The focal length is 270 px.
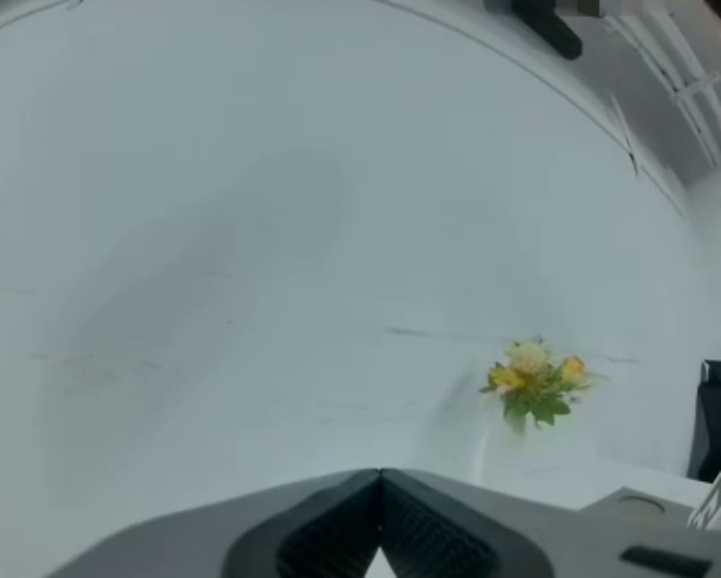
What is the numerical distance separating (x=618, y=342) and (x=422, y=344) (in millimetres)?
719

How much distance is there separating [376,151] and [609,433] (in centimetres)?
101.4

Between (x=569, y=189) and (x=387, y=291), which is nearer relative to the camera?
(x=387, y=291)

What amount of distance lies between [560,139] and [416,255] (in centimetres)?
73.6

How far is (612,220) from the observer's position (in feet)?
2.46

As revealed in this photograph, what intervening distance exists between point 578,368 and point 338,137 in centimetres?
56.9

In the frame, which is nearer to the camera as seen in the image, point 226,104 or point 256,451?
point 256,451

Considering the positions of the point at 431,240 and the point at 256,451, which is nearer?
the point at 256,451

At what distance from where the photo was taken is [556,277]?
23.98 inches

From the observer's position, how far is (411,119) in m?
0.57

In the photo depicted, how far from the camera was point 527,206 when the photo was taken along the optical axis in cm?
62.4

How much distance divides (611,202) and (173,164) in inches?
49.54

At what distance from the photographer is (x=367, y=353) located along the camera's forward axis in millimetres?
448

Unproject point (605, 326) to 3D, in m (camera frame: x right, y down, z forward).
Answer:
(0.727, 0.082, 0.640)

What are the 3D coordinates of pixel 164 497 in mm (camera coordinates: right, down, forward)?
(-325, 317, 309)

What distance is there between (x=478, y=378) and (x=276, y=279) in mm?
421

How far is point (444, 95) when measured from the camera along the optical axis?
622 mm

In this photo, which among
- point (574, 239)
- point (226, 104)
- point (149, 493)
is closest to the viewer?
point (149, 493)

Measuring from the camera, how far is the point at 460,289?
522 mm

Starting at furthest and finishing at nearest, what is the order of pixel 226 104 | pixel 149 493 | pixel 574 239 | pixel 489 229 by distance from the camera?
pixel 574 239
pixel 489 229
pixel 226 104
pixel 149 493

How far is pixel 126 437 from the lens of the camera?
1.037 feet

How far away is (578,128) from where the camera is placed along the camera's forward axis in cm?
80.3

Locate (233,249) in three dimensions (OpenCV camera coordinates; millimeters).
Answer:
(-202, -66, 423)
